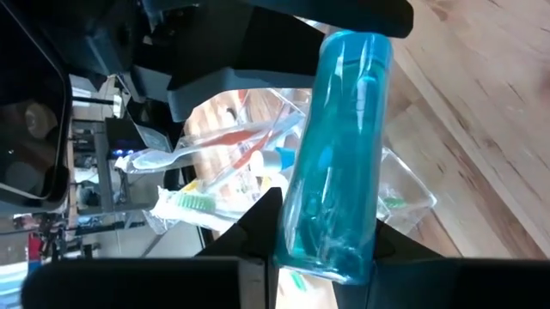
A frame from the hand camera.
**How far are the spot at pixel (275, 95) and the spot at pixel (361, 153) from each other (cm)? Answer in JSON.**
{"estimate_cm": 32.2}

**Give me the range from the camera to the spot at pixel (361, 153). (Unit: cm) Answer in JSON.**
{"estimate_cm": 6.4}

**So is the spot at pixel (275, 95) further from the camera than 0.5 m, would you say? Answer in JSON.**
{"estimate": false}

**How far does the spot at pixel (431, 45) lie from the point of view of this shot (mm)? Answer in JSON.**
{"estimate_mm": 223}

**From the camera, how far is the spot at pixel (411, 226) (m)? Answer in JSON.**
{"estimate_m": 0.236}

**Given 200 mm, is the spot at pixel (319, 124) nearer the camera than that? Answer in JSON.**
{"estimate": true}

